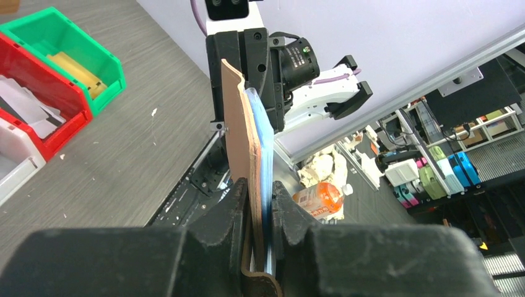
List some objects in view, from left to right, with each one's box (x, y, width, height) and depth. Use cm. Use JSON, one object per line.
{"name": "red plastic bin", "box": [0, 33, 93, 128], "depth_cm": 45.9}
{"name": "green plastic bin", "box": [0, 7, 126, 109], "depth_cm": 50.4}
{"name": "white paper", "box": [0, 79, 48, 45], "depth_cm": 44.6}
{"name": "white paper", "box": [21, 87, 45, 37], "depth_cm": 47.9}
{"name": "white paper", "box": [29, 119, 28, 20], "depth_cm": 44.9}
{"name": "yellow object", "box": [47, 52, 60, 47], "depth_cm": 56.0}
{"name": "orange drink bottle", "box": [292, 182, 60, 38], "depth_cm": 79.0}
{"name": "white plastic bin", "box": [384, 159, 35, 28], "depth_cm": 448.6}
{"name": "blue case", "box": [394, 184, 25, 25], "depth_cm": 460.3}
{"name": "blue case", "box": [448, 152, 33, 36], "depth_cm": 417.1}

